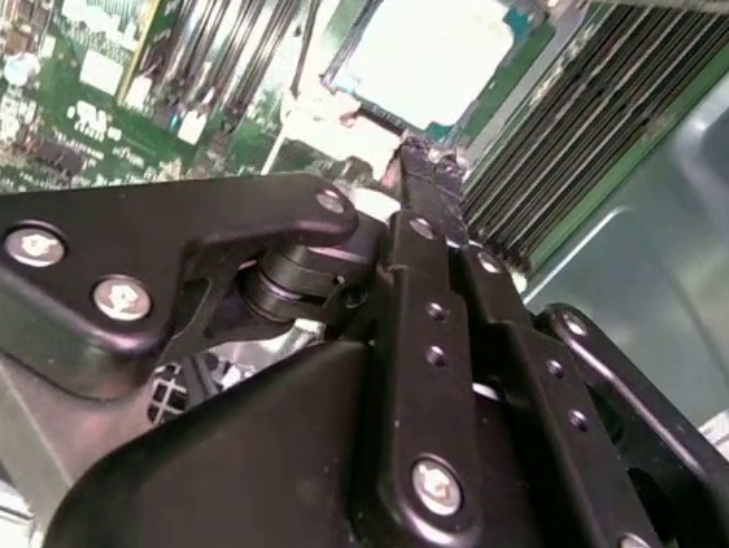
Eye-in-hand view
Find the distance between the point at column 509, row 222 and the camera. Give it in mm. A rough figure will do. Return JSON.
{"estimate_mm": 240}
Report the depth value at the point at column 424, row 471. Give it in mm. A rough figure will do. Return JSON.
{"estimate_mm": 65}
If you stretched a string from the point at column 509, row 222 straight to the point at column 322, row 101, how long would it be, in mm? A rough figure will do. Return JSON.
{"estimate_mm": 87}
distance from camera to the point at column 562, row 418, in mm? A rough figure will do. Return JSON.
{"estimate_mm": 84}
